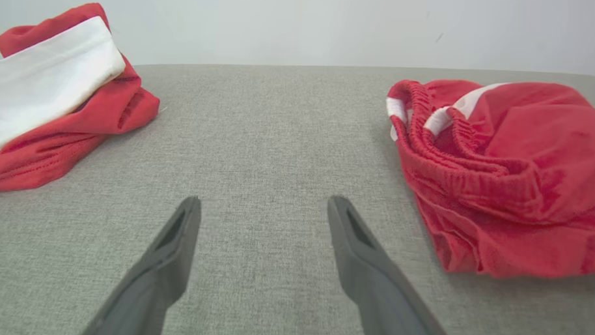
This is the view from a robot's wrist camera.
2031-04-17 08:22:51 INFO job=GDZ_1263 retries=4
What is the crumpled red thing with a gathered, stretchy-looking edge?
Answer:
a red garment with white stripes
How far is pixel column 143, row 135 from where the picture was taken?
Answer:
10.5 inches.
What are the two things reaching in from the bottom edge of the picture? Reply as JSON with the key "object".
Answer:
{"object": "gripper fingers"}
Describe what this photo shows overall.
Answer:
Two red and white pieces of fabric lie on a flat grey surface, one on the left and a bunched-up one on the right. Two dark gripper fingers reach in from the bottom, with an empty area between them and the fabric. A plain pale background runs along the top.
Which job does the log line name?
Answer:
GDZ_1263
